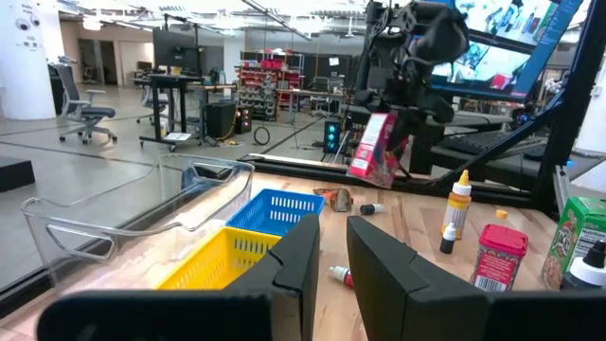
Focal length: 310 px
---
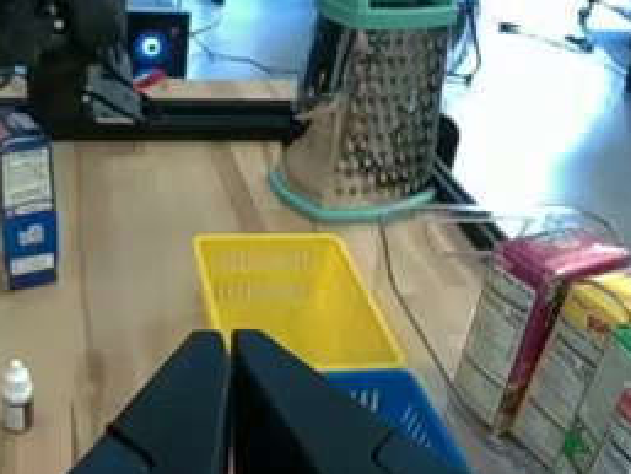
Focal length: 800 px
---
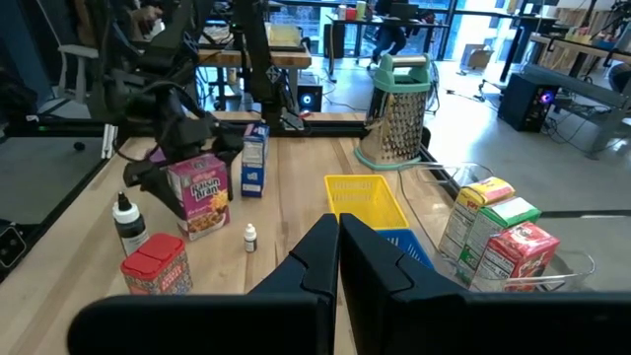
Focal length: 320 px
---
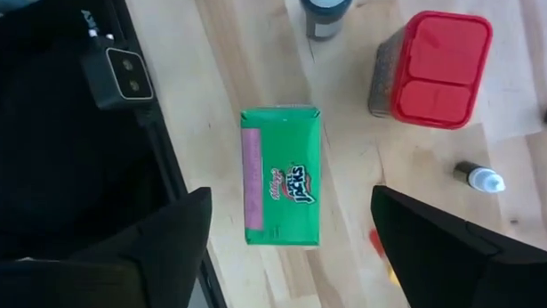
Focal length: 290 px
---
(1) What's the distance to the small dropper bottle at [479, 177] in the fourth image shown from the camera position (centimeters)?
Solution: around 22.1 cm
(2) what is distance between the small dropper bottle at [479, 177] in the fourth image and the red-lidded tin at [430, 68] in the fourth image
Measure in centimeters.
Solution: around 10.9 cm
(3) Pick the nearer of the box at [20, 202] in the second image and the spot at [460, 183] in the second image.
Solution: the box at [20, 202] in the second image
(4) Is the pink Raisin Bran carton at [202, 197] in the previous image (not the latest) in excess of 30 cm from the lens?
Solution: yep
